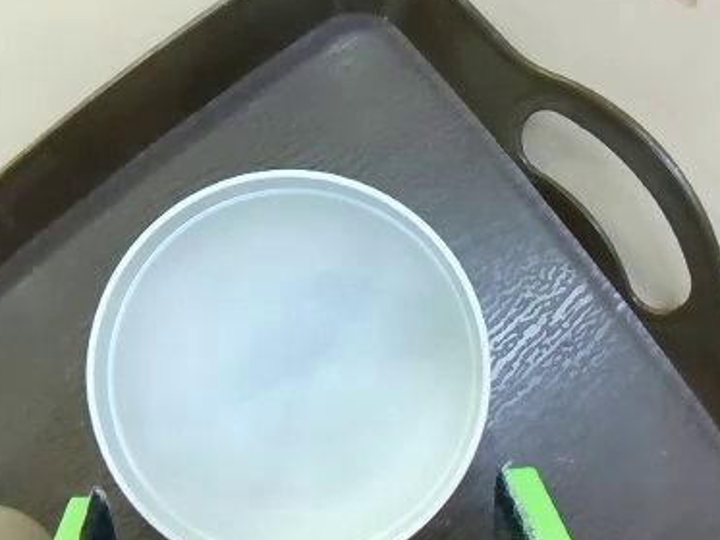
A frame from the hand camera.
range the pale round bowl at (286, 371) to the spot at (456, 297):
7.0 centimetres.
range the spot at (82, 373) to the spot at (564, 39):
22.9 centimetres.
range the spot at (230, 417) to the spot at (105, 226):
9.1 centimetres.
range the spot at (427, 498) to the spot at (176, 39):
18.0 centimetres.
